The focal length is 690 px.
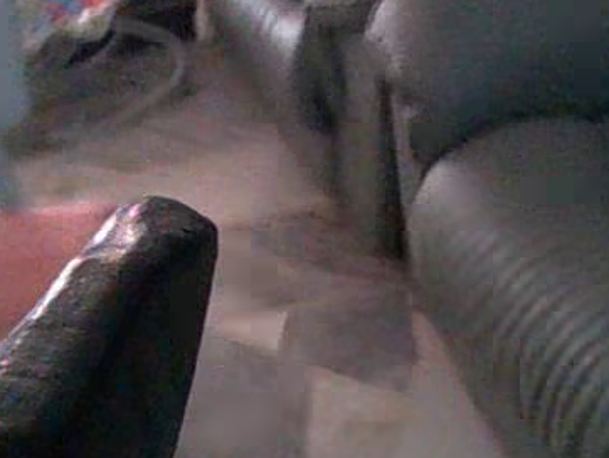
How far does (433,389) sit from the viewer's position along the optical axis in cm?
105.4

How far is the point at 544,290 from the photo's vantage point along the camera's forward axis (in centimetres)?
57.0

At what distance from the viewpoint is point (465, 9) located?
0.768 meters

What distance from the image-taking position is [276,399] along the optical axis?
1.090 meters

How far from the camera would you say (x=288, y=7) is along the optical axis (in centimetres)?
126.1

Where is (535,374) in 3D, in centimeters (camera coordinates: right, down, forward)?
(19.7, 12.4, 56.9)

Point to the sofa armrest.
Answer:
[554,27]

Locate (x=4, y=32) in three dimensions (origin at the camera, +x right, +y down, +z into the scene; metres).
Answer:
(-0.373, -0.247, 0.903)

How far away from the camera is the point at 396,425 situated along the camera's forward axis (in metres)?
1.012

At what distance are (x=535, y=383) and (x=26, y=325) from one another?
0.559 meters

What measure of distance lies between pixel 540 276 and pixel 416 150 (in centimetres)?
26.2

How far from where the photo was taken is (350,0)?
97.0 centimetres

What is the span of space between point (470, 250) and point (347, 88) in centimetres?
50.9

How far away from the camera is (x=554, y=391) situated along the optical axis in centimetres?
54.8
